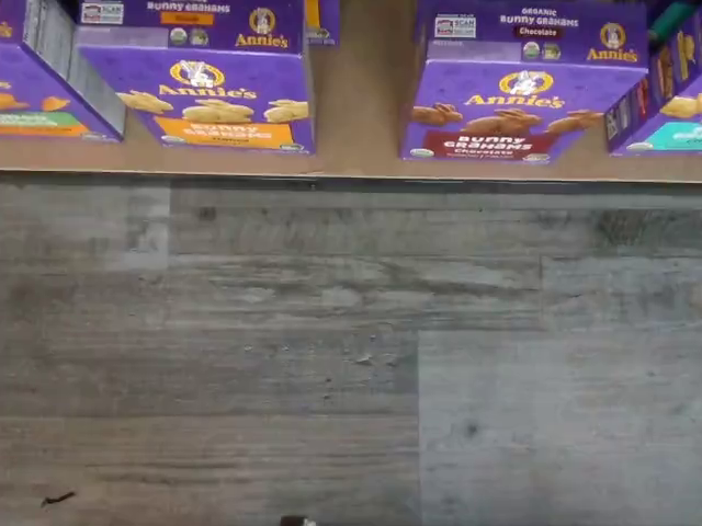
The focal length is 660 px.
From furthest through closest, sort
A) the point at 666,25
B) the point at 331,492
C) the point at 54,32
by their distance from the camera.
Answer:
the point at 331,492 → the point at 666,25 → the point at 54,32

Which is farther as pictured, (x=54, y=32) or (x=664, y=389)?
(x=664, y=389)

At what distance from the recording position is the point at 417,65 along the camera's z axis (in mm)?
452

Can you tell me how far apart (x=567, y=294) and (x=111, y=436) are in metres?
0.465

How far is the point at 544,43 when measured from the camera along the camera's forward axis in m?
0.406

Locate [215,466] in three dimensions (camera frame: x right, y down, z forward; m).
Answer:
(-0.138, 0.182, 0.632)

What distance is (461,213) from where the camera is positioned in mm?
669

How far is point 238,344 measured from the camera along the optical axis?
0.646 m

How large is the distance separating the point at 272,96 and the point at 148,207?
252mm

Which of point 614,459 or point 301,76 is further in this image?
point 614,459

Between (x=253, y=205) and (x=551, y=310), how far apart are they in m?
0.315

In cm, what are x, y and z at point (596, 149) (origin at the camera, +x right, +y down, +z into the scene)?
(21.5, -11.5, 60.8)

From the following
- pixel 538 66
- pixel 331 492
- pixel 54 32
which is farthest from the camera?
pixel 331 492

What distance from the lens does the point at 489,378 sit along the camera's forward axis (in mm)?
649

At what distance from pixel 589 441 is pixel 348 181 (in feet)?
1.139

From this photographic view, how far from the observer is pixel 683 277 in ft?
2.188

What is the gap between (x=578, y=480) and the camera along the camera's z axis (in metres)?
0.641

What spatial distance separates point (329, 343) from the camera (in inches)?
25.53

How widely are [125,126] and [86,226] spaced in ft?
0.395

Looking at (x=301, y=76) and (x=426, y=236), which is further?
(x=426, y=236)

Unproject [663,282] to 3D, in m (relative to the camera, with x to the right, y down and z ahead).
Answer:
(0.303, 0.007, 0.666)

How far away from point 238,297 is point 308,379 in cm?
10.6

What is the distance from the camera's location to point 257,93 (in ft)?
1.514
